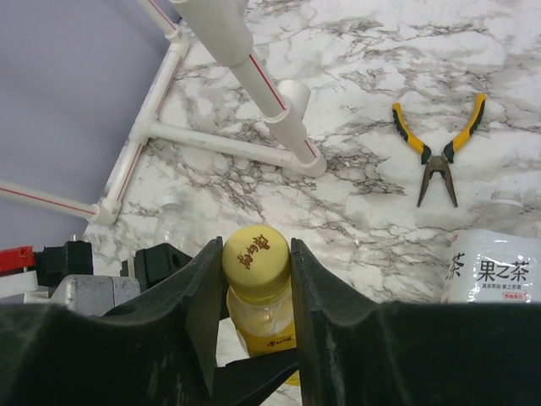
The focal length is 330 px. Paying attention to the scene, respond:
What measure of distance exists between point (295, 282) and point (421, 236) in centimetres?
34.5

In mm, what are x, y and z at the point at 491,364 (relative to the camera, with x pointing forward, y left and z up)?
(30, -20, -15)

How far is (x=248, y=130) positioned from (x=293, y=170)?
127 mm

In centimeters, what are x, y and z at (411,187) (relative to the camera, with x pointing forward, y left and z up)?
(43.2, -18.1, 2.4)

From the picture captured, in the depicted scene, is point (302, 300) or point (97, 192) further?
point (97, 192)

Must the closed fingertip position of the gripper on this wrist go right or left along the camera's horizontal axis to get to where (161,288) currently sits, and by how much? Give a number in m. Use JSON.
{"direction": "left", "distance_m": 0.026}

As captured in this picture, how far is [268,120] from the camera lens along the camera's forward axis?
1.093 feet

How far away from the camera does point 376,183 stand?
45.1 cm

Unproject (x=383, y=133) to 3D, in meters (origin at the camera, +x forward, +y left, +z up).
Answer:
(0.467, -0.156, 0.102)

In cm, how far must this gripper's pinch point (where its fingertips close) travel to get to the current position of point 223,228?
38.9

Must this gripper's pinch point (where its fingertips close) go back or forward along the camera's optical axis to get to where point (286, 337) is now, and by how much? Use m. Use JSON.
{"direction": "forward", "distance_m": 0.034}

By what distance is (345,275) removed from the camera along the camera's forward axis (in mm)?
435

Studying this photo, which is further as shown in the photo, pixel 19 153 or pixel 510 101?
pixel 19 153

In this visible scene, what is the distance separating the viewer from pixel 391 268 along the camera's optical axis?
415 mm

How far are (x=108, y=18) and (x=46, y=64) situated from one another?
0.16m

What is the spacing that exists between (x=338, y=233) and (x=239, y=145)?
0.686 feet

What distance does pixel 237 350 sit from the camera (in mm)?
467

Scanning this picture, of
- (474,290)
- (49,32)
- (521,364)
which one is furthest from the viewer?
(49,32)

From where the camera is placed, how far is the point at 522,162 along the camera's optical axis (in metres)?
0.39

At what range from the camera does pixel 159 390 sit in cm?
6.5

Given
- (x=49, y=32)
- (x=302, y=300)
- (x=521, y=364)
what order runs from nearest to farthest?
(x=521, y=364) → (x=302, y=300) → (x=49, y=32)

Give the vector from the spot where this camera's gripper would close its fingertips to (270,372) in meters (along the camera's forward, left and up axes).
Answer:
(0.033, -0.005, -0.073)

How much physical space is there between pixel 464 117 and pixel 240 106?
0.35 m

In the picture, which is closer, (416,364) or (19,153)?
(416,364)

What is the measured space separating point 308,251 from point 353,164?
1.206 feet

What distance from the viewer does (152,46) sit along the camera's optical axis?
726 mm

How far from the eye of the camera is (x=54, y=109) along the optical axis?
1.925ft
